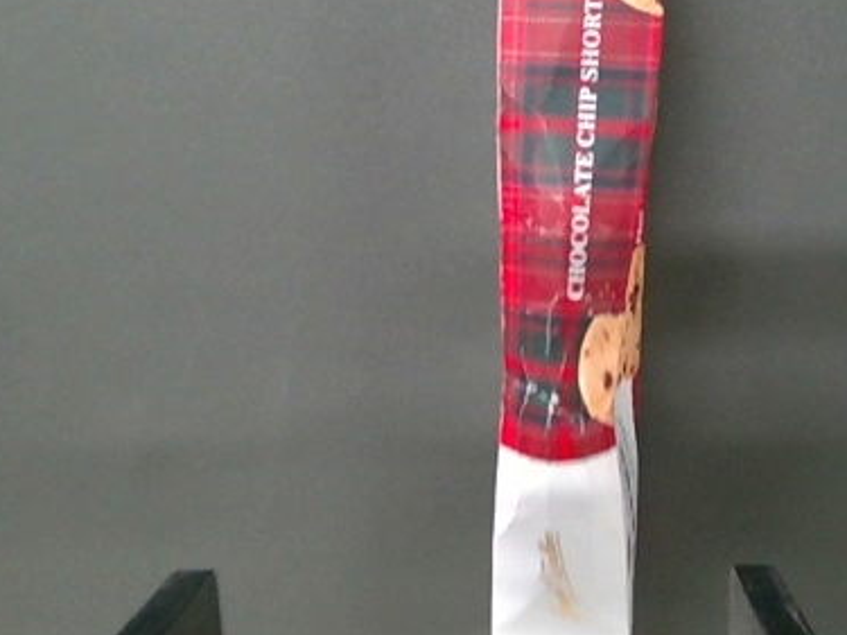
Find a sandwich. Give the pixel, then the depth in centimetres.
There isn't a sandwich in this view.

